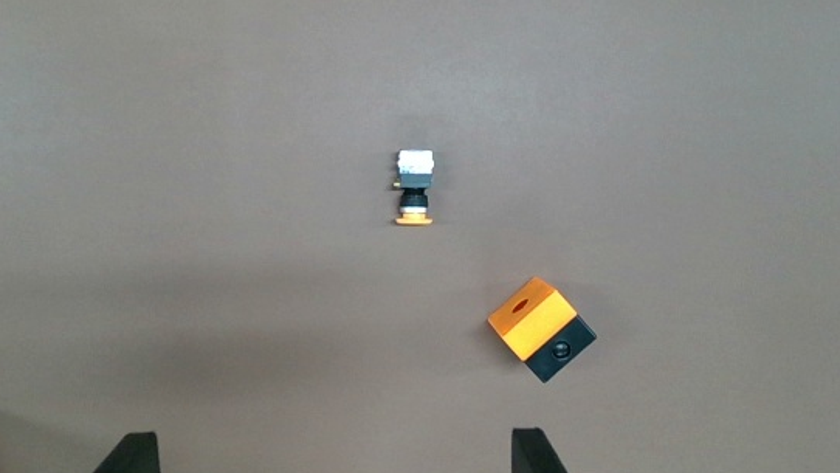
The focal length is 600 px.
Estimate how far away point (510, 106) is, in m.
0.639
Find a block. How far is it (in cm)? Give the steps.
Location: (538, 324)
Endpoints: (513, 295), (570, 360)
Span in the image = √((570 − 513)² + (360 − 295)²) = 86 px
Physical span ≈ 9.0 cm
Depth = focal length × physical span ÷ span in the image = 600 × 9.0 ÷ 86 = 62.8 cm
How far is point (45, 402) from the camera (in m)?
0.659
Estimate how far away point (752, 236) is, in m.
0.658
